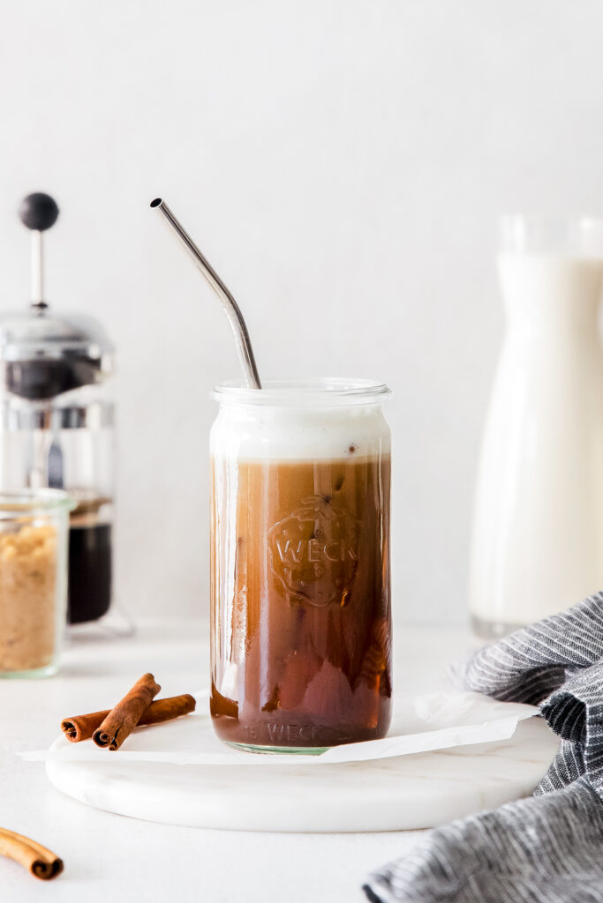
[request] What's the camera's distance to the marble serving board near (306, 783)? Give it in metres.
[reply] 0.572
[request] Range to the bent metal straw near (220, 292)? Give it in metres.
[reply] 0.606
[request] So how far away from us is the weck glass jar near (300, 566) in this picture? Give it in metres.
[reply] 0.591
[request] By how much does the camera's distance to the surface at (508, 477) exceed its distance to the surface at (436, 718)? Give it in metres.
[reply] 0.137
